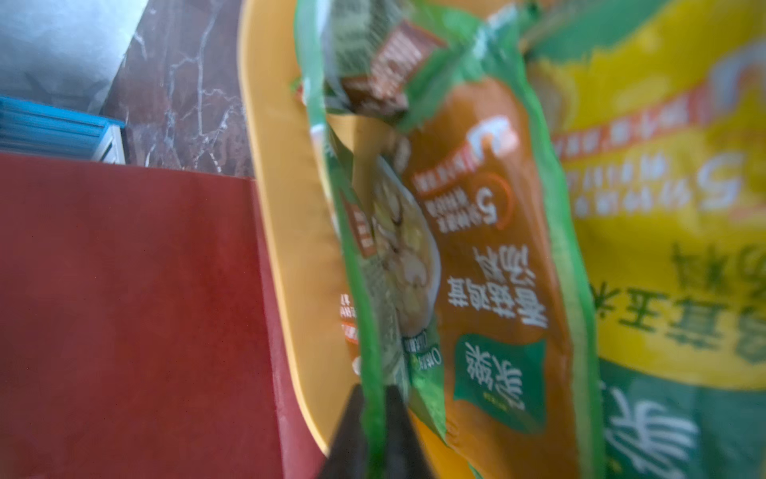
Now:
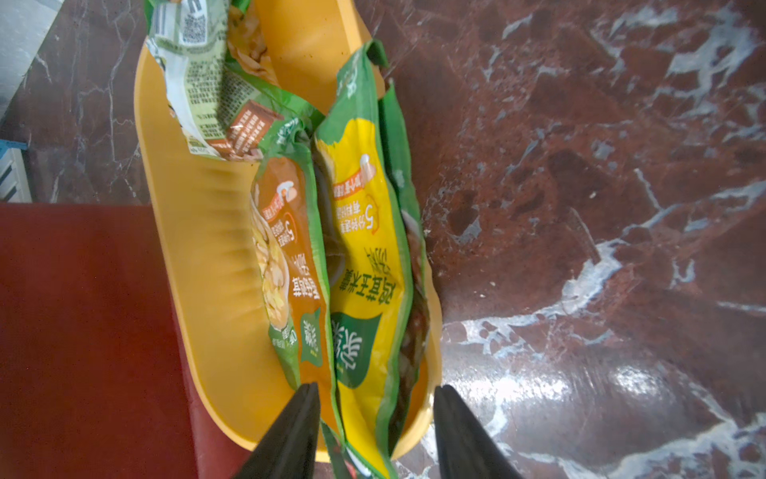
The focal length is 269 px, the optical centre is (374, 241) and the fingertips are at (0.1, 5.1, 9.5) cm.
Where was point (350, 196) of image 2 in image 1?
[627, 148]
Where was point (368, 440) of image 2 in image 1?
out of view
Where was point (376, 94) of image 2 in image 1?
out of view
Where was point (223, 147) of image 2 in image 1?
[361, 89]
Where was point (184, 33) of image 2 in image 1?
out of view
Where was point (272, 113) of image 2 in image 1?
[430, 36]
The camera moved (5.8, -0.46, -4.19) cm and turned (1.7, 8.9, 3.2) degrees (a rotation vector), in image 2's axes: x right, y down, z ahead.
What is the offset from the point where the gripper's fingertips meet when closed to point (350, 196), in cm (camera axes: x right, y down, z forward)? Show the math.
Match in image 1: (627, 148)
Lens distortion: small
Corrected for the turn = (627, 148) rotated by (-1.7, -8.9, -3.2) degrees = (552, 156)
Disparity in x = 552 - 350 = 202 px
Pixels from centre = 552 - 374 = 178 px
Depth = (focal length * move right - pixels from centre * move ahead) / disparity = (269 * 5.8 - 178 * (-4.19)) / 202 = (1560.2 - (-745.82)) / 202 = 2306.02 / 202 = 11.4 cm
Right of the camera = (x - centre x) * depth / focal length = (350 - 374) * 11.4 / 269 = -1.0 cm
Down from the camera = (y - centre y) * depth / focal length = (196 - 241) * 11.4 / 269 = -1.9 cm
From the fingertips = (right, down, depth) - fingertips = (-1.0, -1.9, 11.4) - (0.1, 5.1, 9.5) = (-1.1, -7.0, 1.9) cm
If I closed now, would that point be between the fingertips? no
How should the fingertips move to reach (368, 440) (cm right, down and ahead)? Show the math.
Match in image 1: out of view, so can't triangulate
Estimated depth: about 10.1 cm
Right of the camera: about -0.2 cm
Down from the camera: about 7.0 cm
From the fingertips = (right, down, depth) - fingertips = (-0.2, 7.0, 10.1) - (0.1, 5.1, 9.5) = (-0.3, 1.9, 0.6) cm
If I closed now, would that point be between the fingertips? no
